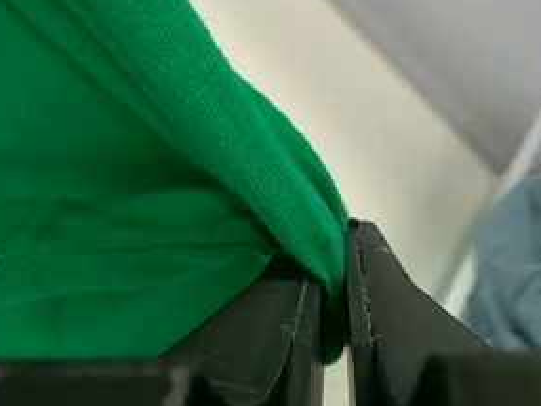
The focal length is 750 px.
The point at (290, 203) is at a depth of 11.7 centimeters.
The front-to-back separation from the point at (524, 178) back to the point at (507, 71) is 9.2 centimeters.
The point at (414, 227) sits 65.0 centimeters from the camera.
